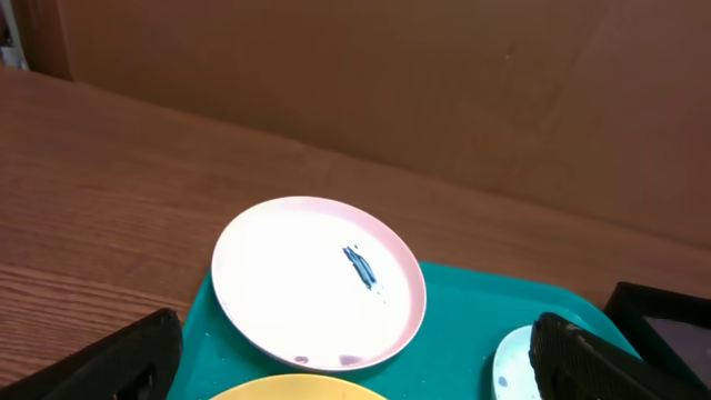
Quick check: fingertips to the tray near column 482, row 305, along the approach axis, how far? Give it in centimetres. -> 22cm
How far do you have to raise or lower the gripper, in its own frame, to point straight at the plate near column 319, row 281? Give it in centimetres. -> 13cm down
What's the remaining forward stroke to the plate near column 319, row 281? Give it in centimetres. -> 19cm
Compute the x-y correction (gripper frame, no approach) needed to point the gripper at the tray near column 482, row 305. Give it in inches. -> 5in right, 7in down
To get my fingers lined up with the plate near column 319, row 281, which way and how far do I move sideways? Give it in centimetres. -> 3cm left
